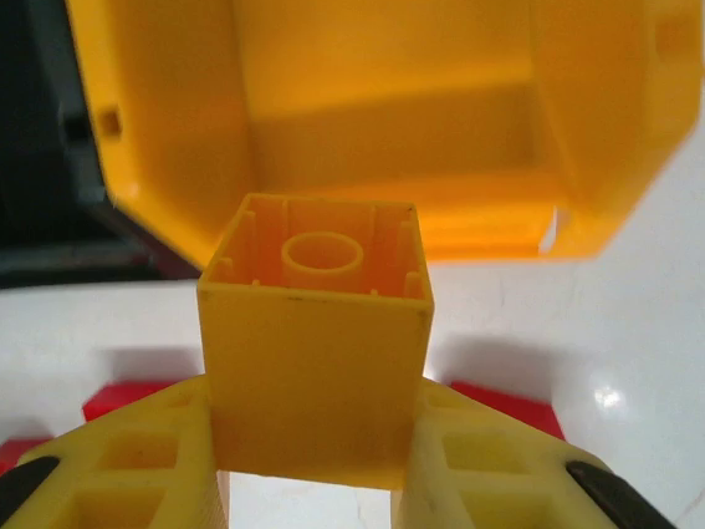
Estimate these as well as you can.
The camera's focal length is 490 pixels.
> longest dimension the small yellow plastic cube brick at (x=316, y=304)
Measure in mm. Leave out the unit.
48
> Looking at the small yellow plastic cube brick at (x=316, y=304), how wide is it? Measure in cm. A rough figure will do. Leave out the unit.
3
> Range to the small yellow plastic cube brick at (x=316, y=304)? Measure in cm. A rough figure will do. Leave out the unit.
7
